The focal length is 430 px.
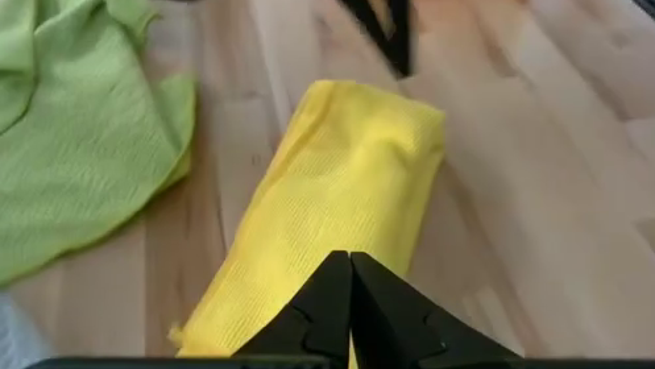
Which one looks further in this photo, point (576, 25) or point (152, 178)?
point (576, 25)

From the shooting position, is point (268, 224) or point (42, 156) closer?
point (268, 224)

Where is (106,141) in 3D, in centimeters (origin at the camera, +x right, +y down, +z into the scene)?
(-13.7, -2.7, 26.1)

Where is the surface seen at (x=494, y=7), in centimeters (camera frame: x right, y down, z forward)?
(13.6, -14.4, 35.4)

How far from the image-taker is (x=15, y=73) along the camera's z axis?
27.8cm

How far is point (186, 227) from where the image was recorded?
0.765 ft

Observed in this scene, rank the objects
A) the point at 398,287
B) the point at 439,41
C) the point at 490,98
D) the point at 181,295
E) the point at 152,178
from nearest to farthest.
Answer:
the point at 398,287
the point at 181,295
the point at 152,178
the point at 490,98
the point at 439,41

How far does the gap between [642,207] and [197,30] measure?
12.85 inches

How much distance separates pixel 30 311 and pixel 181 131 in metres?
0.127

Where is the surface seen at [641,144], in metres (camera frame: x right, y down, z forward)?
(0.196, -0.025, 0.271)

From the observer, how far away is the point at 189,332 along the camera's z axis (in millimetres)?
193

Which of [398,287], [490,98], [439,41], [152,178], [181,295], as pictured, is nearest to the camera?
[398,287]

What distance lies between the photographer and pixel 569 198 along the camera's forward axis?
0.246 m

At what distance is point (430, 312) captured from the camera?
0.071 meters

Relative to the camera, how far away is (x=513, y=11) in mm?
350

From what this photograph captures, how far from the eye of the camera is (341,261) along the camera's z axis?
9.7 cm

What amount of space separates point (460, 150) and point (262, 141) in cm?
12.3

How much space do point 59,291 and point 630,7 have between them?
45.4cm

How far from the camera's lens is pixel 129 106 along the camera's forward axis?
0.886 ft

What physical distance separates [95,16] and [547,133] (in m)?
0.330

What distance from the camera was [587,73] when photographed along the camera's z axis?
12.10 inches

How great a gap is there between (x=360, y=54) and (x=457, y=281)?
0.598ft

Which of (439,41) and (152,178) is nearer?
(152,178)
